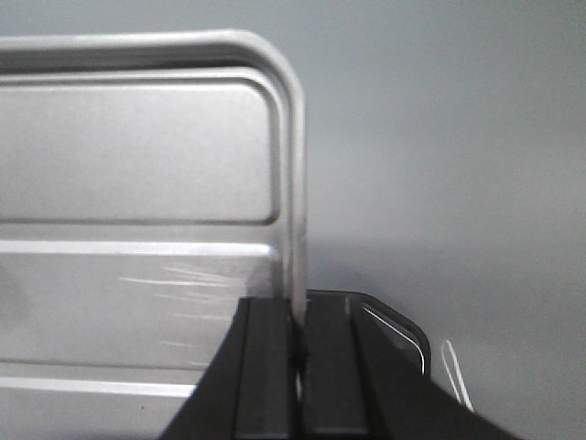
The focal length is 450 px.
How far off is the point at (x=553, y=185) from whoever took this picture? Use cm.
94.9 cm

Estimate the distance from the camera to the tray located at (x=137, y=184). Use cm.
12.6 cm

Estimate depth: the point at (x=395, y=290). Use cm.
99.2 cm

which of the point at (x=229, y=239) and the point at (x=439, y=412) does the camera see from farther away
The point at (x=229, y=239)

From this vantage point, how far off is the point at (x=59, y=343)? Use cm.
14.7 cm

